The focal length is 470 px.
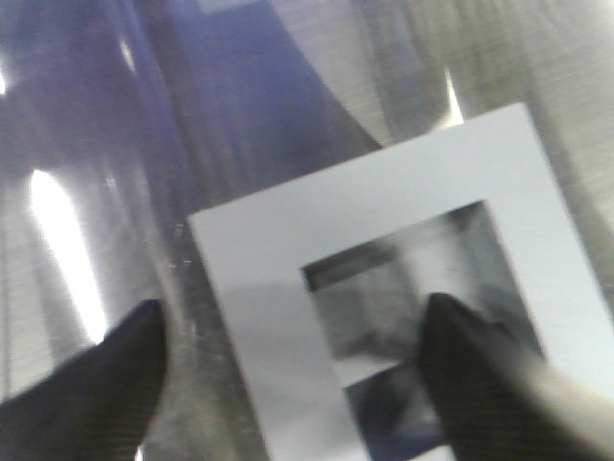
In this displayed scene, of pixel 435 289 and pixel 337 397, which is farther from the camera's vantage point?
pixel 435 289

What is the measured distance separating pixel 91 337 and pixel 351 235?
0.379 ft

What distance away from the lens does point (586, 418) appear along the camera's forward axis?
0.227ft

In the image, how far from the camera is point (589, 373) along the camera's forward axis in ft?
0.406

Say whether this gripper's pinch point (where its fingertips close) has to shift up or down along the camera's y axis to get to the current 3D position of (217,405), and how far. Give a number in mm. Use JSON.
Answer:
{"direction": "down", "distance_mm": 40}

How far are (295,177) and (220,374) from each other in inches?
3.11

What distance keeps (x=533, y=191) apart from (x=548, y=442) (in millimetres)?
76

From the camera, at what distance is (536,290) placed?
124 mm

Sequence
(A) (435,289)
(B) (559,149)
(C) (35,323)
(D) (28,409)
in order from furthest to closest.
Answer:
(B) (559,149) > (C) (35,323) > (A) (435,289) > (D) (28,409)

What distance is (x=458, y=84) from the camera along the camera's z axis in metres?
0.199

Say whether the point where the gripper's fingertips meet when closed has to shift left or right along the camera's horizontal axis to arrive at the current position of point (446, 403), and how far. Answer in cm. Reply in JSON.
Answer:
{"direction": "right", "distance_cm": 3.2}

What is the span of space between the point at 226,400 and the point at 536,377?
0.117 m

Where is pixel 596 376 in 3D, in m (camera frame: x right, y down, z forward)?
(0.077, 0.043, 0.123)

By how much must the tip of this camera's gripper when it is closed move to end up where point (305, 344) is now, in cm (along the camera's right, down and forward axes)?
(0.1, 0.2, -0.6)

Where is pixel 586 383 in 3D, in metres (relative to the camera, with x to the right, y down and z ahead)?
(0.075, 0.045, 0.125)

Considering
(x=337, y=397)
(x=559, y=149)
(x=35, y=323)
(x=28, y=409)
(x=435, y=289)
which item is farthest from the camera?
(x=559, y=149)

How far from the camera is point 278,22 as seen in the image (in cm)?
20.4

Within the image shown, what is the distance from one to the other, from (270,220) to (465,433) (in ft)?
0.203

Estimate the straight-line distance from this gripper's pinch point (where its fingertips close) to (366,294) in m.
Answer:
0.025

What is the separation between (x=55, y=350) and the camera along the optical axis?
0.175m

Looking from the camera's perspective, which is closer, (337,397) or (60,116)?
(337,397)

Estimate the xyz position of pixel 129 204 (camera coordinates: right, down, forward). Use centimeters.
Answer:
(-6.2, -0.2, 17.3)

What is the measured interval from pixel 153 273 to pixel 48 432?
11.3cm

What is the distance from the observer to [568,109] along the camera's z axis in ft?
0.610

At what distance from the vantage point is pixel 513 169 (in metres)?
0.127

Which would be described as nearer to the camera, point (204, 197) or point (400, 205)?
point (400, 205)

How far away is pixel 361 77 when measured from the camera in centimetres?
17.9
